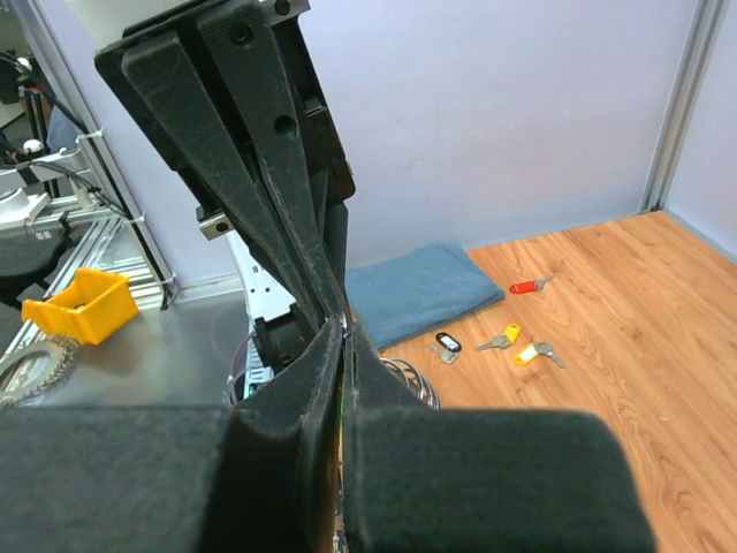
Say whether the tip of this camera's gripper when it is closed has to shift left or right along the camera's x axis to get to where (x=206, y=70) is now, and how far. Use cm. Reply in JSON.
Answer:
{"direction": "left", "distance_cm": 4.9}

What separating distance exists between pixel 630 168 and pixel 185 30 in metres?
0.973

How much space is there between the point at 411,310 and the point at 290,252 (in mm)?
597

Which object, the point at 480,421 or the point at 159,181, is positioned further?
the point at 159,181

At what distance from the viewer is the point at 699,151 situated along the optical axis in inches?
32.22

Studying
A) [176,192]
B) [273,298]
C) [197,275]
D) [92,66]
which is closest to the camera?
[273,298]

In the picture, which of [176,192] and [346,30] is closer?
[346,30]

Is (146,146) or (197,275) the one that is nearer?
(146,146)

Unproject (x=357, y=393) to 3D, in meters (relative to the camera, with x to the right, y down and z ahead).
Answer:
(-0.001, 0.023, 0.086)

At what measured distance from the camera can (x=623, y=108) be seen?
32.46 inches

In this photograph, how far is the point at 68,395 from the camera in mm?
719

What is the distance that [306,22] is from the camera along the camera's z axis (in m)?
0.667

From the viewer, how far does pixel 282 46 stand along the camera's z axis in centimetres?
18.0

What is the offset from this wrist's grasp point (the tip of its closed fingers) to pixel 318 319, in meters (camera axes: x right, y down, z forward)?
(-0.011, -0.003, 0.017)

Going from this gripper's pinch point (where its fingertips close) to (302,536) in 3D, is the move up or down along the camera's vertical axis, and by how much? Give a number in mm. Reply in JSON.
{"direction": "down", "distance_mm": 18}

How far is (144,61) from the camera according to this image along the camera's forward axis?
0.476ft

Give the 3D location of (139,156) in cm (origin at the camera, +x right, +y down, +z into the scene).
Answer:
(-37.6, -19.6, 74.3)

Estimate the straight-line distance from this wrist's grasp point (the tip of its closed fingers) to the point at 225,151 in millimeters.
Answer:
78

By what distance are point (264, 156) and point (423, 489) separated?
0.149m

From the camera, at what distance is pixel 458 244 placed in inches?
34.34

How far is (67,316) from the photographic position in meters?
0.770

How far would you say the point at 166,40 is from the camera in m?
0.145

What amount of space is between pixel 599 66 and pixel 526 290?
16.19 inches

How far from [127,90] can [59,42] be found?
64.4cm

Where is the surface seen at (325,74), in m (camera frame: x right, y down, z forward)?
(-0.064, -0.320, 0.716)

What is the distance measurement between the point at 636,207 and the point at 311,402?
108.0 centimetres

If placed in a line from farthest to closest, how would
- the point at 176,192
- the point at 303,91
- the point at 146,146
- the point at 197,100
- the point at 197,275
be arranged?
the point at 197,275 > the point at 176,192 > the point at 146,146 > the point at 303,91 > the point at 197,100
